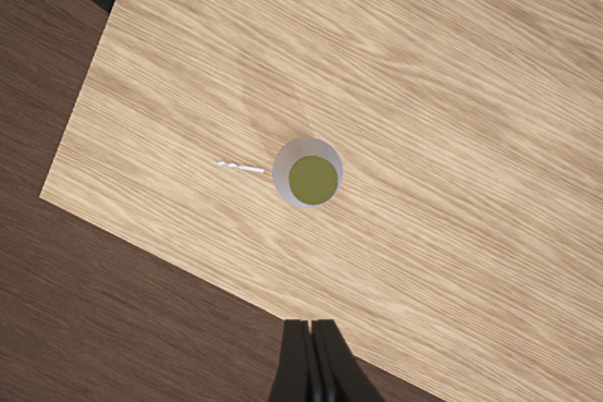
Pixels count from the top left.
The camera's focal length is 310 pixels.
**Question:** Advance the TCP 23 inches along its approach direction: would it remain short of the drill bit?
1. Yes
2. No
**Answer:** 2.

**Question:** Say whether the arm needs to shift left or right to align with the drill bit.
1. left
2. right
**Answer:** 1.

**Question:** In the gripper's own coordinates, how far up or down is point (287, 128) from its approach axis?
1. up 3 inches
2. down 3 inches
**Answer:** 1.

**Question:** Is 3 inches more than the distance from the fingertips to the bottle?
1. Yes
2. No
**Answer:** 2.

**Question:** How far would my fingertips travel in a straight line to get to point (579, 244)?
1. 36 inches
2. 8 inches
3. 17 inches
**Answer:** 3.

